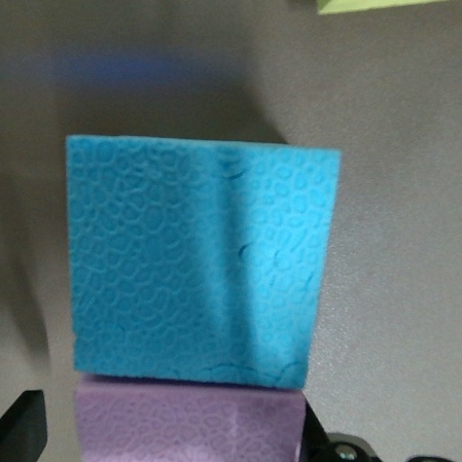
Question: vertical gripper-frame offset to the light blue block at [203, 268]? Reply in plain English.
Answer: The gripper's vertical error to the light blue block at [203, 268], expressed in its own frame, is 6.3 centimetres up.

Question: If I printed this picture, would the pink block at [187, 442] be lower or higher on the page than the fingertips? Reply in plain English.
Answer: The pink block at [187, 442] is lower in the picture.

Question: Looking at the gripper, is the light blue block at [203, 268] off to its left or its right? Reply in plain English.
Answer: To reach the light blue block at [203, 268], the hand has to go right.

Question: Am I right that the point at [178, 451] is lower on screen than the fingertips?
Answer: Yes.

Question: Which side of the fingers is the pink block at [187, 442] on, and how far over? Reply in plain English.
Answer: The lateral move that lines the hand up with the pink block at [187, 442] is 1.0 centimetres right.

